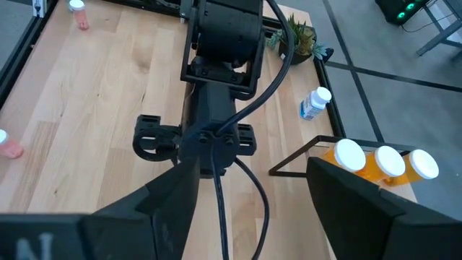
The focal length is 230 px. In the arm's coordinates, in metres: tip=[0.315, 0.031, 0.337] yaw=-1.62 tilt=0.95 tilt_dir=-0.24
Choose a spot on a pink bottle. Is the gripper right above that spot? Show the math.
Pink bottle: pixel (11, 150)
Where the gripper would land: (185, 245)
Offset right in the picture ≈ -0.289 m
Offset up in the picture ≈ 0.122 m
Picture right, in the arm's axes = (cos(yaw), sin(yaw)) = (cos(-1.62), sin(-1.62)) = (-0.049, -0.999)
Picture up, in the arm's axes = (-sin(yaw), cos(yaw)) = (0.999, -0.049)
Move = offset right × picture right + offset up × picture up = -0.289 × (-0.049, -0.999) + 0.122 × (0.999, -0.049) = (0.136, 0.283) m
Target = tip + move = (0.315, 0.031) + (0.136, 0.283) = (0.451, 0.314) m
Length of the move = √(0.136² + 0.283²) = 0.314 m
Lined up (within 0.02 m)? 0.314 ≥ 0.02, so no
